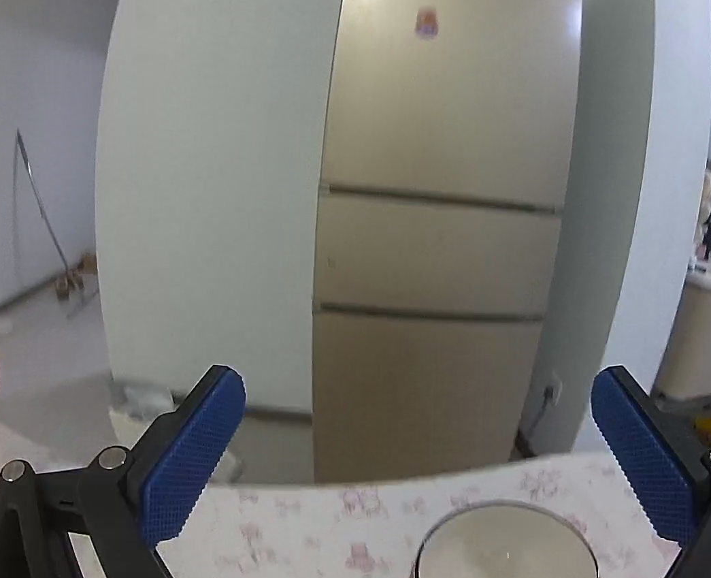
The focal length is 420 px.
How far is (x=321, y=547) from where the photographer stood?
307mm

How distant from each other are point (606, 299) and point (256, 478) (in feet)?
3.960

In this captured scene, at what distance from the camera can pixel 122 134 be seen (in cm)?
124.0

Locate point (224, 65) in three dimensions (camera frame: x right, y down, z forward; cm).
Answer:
(-45.2, -70.2, 116.7)

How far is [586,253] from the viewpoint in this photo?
1104 millimetres

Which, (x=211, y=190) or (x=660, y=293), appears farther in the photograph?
(x=211, y=190)

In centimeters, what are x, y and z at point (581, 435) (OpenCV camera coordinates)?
(65.8, 46.1, 107.2)

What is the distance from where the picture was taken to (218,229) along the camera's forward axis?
1.343 meters

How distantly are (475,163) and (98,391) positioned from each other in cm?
170.7

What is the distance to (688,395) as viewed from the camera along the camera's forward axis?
1.018m

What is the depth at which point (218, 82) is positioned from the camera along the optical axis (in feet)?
3.890

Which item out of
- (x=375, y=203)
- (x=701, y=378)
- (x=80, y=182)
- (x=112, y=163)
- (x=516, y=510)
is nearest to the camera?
(x=516, y=510)

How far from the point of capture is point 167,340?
148.3 cm

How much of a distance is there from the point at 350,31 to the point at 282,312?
96.1 cm

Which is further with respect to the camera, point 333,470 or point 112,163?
point 112,163

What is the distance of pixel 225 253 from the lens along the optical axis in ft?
4.490

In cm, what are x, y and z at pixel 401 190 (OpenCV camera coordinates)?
(8.8, -19.0, 78.7)

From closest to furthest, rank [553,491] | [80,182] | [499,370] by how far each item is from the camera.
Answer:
[553,491] → [499,370] → [80,182]

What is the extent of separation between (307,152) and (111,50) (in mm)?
872

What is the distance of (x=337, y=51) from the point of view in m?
0.705

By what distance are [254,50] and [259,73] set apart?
0.085 metres

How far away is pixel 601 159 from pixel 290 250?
1.019 m

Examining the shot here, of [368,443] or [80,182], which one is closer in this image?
[368,443]
